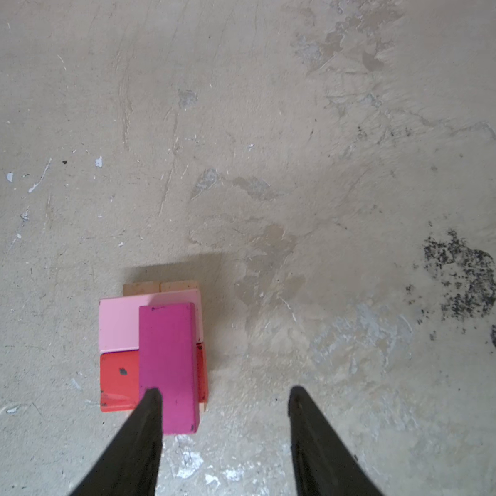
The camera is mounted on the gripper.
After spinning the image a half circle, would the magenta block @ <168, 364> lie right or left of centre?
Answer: Right
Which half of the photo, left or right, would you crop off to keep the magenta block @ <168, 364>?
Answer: Right
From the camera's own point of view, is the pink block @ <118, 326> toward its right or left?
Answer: Left
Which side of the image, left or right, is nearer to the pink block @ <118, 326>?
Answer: Left
